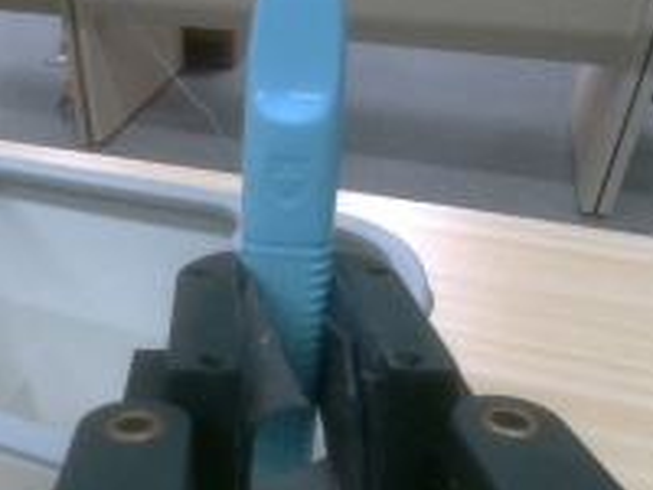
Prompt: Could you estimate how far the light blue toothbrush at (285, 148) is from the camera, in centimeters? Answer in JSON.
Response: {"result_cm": 8.4}

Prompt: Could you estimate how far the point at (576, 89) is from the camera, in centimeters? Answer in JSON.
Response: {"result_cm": 184.5}

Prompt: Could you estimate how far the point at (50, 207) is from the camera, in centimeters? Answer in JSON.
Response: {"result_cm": 16.8}

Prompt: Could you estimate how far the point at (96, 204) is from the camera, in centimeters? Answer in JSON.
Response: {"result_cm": 16.4}

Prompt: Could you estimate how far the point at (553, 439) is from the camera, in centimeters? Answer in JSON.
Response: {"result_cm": 6.9}

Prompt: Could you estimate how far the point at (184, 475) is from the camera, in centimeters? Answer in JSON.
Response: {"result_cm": 5.9}

